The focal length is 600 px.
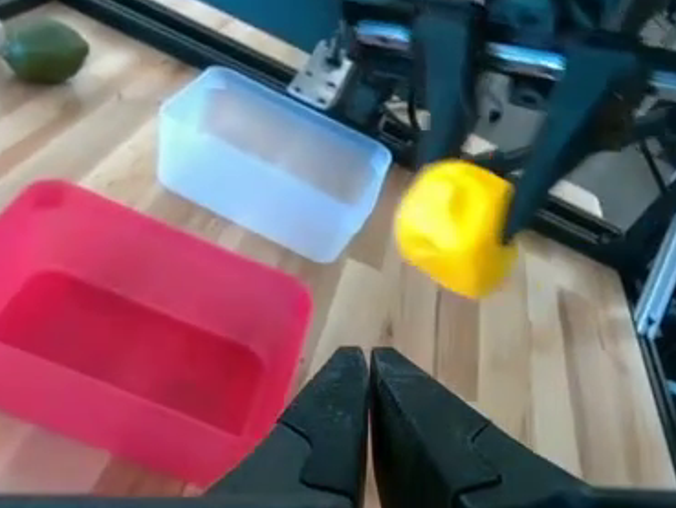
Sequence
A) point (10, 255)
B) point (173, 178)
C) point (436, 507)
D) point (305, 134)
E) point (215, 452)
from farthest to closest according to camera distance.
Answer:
point (305, 134), point (173, 178), point (10, 255), point (215, 452), point (436, 507)

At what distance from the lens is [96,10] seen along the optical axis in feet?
2.172

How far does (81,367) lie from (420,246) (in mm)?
230

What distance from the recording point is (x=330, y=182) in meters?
0.563

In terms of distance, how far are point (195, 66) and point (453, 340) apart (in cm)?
42.1

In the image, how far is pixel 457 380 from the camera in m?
0.467

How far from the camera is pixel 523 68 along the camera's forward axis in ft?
0.841

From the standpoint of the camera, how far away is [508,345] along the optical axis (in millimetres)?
524

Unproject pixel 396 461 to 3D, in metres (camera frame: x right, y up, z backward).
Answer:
(0.008, -0.028, -0.079)

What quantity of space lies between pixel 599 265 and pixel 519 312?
19.6 centimetres

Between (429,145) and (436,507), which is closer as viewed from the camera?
(436,507)

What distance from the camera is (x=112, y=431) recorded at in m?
0.301

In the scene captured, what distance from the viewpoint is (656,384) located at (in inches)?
22.53

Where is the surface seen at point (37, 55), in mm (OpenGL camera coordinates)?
(-264, 173, -514)

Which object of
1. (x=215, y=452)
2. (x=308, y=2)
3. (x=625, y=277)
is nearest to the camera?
(x=215, y=452)

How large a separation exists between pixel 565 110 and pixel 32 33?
0.477 metres

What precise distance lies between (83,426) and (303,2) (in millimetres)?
1419

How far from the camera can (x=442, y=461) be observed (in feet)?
0.209

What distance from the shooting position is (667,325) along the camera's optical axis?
0.724 m

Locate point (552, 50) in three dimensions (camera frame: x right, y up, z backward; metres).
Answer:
(0.088, 0.083, -0.249)

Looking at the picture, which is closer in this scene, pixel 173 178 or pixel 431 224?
pixel 431 224

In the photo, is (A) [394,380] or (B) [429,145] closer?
(A) [394,380]

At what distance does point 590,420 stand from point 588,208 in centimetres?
38.6
